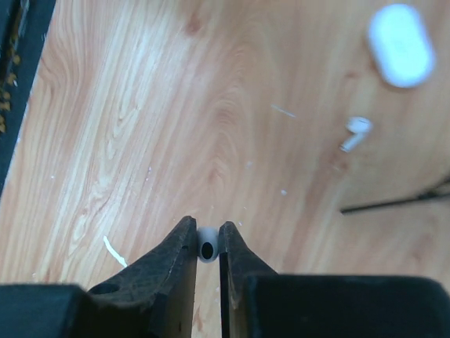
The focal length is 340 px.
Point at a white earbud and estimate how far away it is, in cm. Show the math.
Location: (360, 125)
Endpoints: (349, 151), (362, 118)
Apparent span = √((362 − 349)² + (151 − 118)²) = 35 px
Physical span ≈ 3.1 cm
Depth = focal length × physical span / apparent span = 340 × 3.1 / 35 = 30.1 cm
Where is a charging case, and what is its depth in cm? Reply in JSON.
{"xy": [399, 41], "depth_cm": 26.6}
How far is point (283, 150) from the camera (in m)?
0.30
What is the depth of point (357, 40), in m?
0.29
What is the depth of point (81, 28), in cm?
28.3
